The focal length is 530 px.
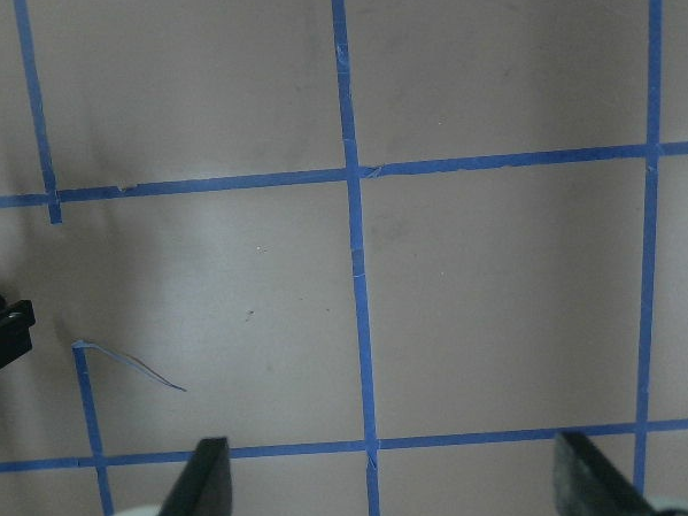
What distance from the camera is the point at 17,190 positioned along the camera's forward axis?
0.437 metres

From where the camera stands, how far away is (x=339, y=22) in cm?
40.6

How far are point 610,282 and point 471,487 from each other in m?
0.220

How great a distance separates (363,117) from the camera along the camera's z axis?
0.420 metres

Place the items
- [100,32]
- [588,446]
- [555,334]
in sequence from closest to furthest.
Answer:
[588,446] → [100,32] → [555,334]

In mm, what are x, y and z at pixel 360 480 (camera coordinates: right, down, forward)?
(15, 202, 485)

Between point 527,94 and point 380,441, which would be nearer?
point 527,94

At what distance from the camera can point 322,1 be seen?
0.403 meters

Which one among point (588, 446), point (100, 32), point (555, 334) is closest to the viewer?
point (588, 446)

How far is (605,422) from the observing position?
468 millimetres

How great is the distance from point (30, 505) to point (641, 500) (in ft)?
1.812

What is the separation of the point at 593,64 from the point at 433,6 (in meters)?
0.131

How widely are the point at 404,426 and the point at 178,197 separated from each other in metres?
0.276

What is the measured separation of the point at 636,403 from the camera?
46.4 centimetres

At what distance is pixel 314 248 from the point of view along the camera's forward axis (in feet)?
1.451

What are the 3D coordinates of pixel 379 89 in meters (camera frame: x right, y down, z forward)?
(0.028, -0.132, 0.415)

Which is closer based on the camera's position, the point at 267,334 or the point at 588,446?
the point at 588,446

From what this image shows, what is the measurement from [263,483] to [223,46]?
376 millimetres

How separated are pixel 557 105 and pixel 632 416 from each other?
0.277 meters

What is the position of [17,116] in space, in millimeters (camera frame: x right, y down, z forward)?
(-260, -113, 425)

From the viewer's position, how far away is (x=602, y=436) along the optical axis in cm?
47.1

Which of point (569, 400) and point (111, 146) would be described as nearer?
point (111, 146)

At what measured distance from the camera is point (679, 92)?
41.0 centimetres
